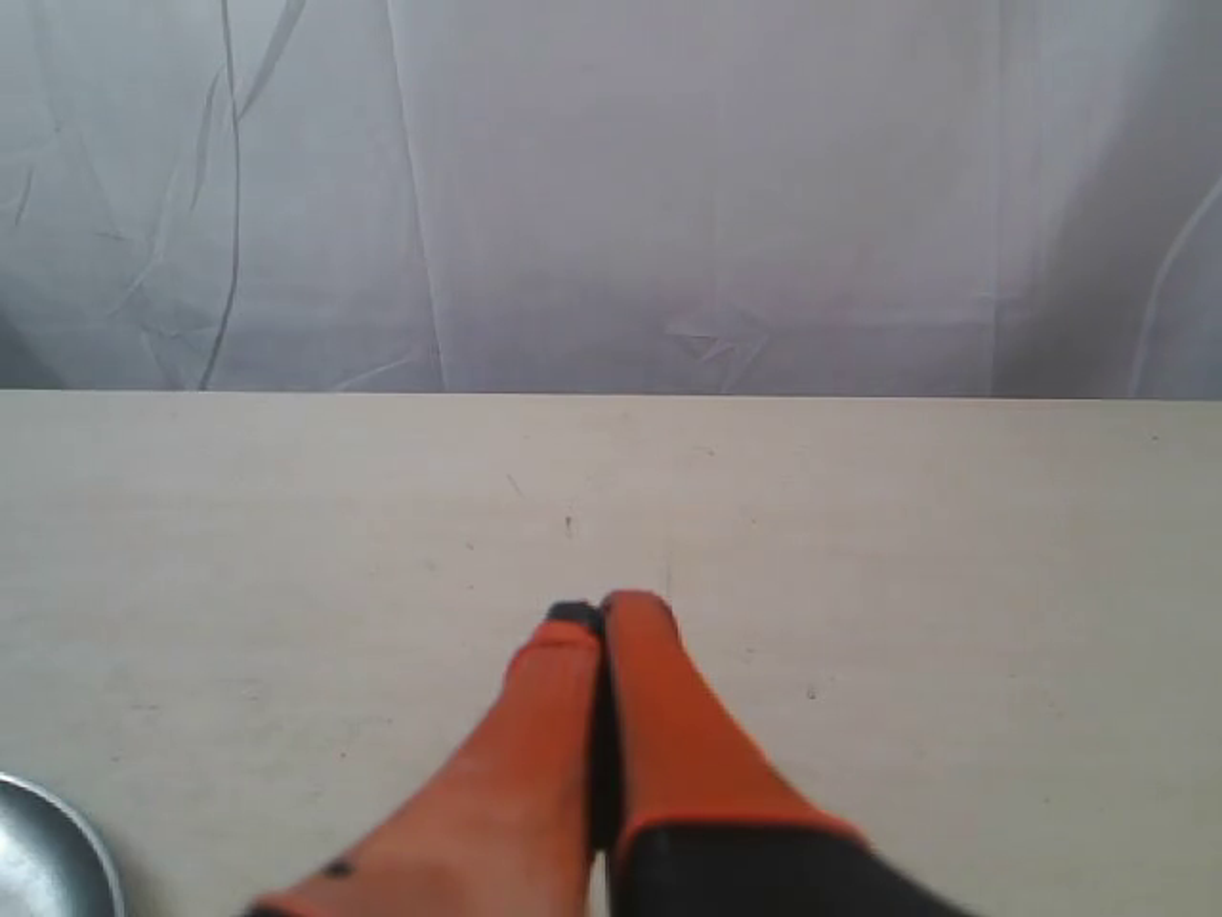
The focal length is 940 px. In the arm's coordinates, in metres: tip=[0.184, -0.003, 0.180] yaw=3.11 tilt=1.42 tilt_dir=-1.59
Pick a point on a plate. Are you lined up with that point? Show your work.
Plate: pixel (48, 862)
Spot straight below the gripper: below the picture
Error right in the picture ~ -0.209 m
Error up in the picture ~ 0.135 m
Picture right, in the arm's axes = (cos(yaw), sin(yaw)) = (cos(3.11), sin(3.11)) = (-1.000, 0.032)
Picture up, in the arm's axes = (-sin(yaw), cos(yaw)) = (-0.032, -1.000)
Move = error right * picture right + error up * picture up = -0.209 * (-1.000, 0.032) + 0.135 * (-0.032, -1.000) = (0.205, -0.142) m
Goal = tip + move = (0.184, -0.003) + (0.205, -0.142) = (0.389, -0.145) m
Distance to move = sqrt(0.205**2 + (-0.142)**2) = 0.249 m
Lined up (within 0.02 m)? 0.249 >= 0.02, so no
